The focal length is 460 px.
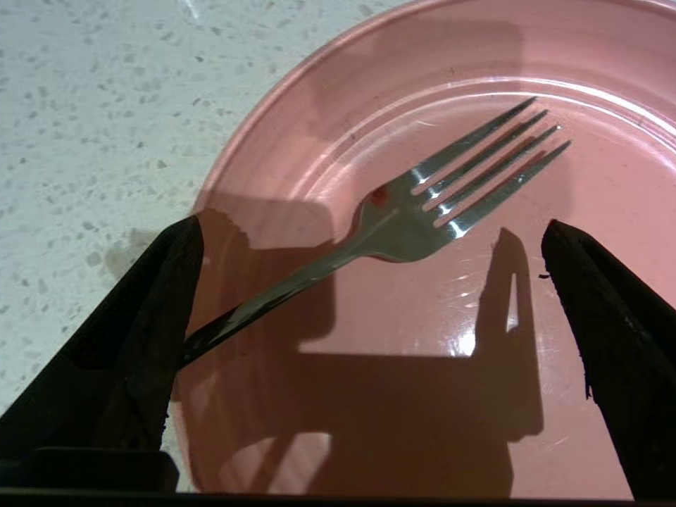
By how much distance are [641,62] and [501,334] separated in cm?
8.6

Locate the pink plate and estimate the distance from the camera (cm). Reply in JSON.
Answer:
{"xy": [617, 212], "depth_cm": 13.9}

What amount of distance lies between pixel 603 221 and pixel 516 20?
0.06 metres

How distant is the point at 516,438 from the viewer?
136mm

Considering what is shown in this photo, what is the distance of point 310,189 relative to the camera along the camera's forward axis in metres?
0.14

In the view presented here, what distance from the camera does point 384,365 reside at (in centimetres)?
14.0

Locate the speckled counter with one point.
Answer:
(19, 127)

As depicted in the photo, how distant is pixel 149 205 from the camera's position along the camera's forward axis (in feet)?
0.48

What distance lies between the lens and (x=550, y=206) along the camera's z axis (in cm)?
14.1

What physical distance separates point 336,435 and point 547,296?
0.251 feet

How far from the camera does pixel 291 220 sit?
5.57 inches

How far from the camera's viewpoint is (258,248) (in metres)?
0.14

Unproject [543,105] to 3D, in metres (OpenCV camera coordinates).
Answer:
(0.063, -0.045, 0.141)

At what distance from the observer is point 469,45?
0.13m

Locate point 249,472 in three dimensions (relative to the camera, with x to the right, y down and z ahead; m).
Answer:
(-0.026, 0.064, 0.131)

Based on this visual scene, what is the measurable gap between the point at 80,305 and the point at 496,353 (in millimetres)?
132
